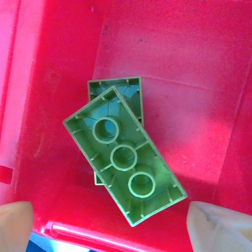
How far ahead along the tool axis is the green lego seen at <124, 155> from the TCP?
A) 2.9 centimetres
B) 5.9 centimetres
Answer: A) 2.9 centimetres
